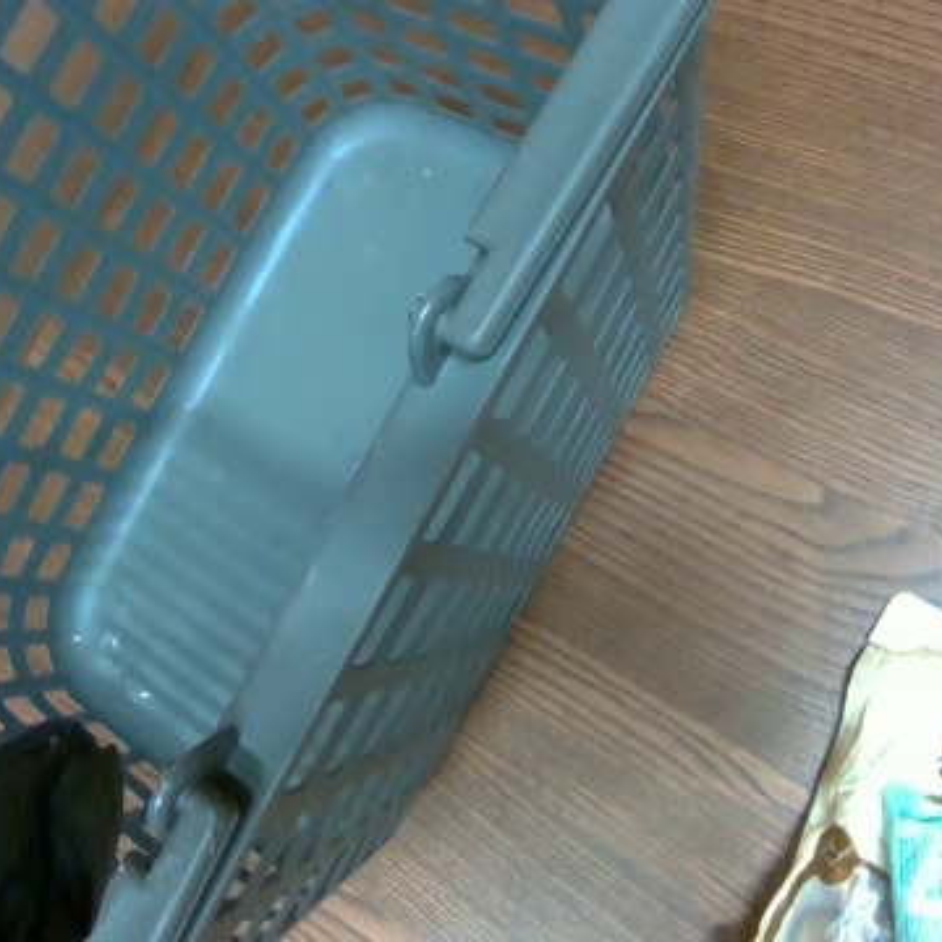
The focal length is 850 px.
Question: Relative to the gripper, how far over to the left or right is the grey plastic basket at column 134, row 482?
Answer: Left: 20.8 cm

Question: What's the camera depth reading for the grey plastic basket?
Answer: 46.6 cm

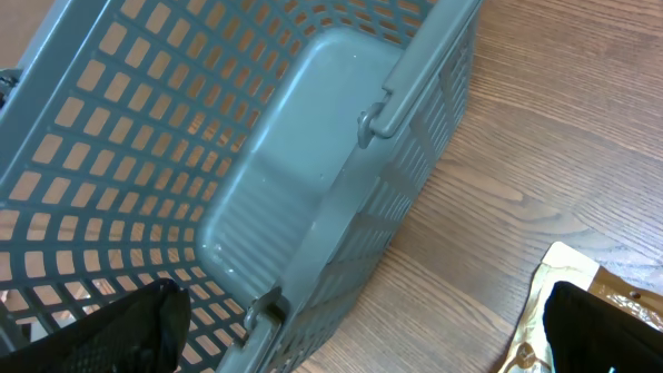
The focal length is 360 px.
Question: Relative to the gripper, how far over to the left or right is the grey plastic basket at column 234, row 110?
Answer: Left: 15.0 cm

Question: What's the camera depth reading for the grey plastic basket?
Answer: 43.9 cm

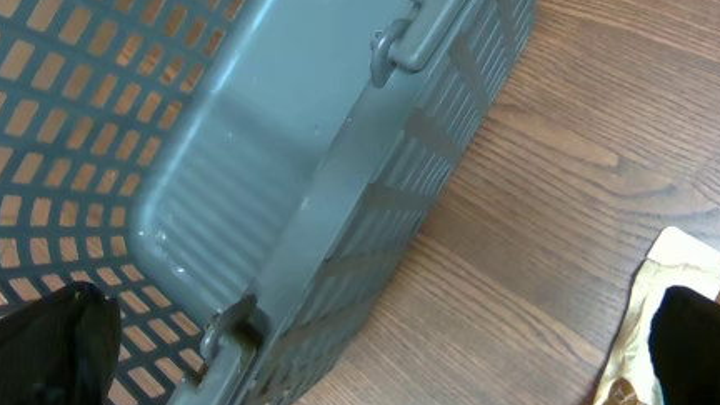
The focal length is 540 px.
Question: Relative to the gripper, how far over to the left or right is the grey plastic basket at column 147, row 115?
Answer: Left: 18.5 cm

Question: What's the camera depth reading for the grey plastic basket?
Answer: 44.9 cm

